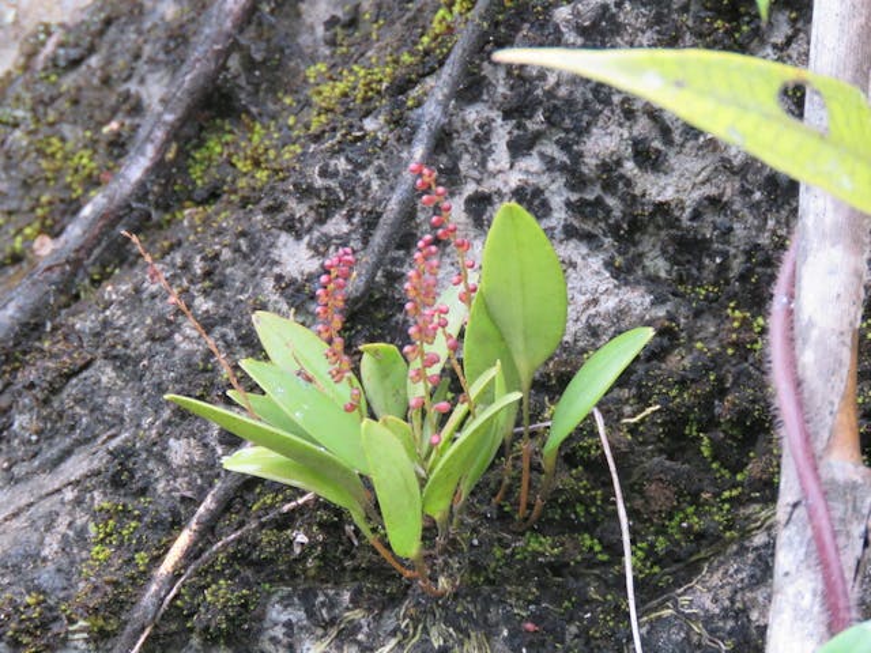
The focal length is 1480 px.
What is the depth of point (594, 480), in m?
0.474
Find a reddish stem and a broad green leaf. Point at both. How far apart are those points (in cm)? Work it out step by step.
Reddish stem: at (803, 446), depth: about 36.4 cm
Broad green leaf: at (279, 444), depth: about 39.6 cm
Difference in the image plane: about 13.2 cm
Depth difference = 39.6 - 36.4 = 3.2 cm
Distance = sqrt(difference in the image plane^2 + depth difference^2) = sqrt(13.2^2 + 3.2^2) = 13.6 cm
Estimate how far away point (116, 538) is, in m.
0.477
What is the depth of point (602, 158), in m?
0.514
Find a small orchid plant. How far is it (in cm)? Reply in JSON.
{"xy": [415, 388], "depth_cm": 43.4}
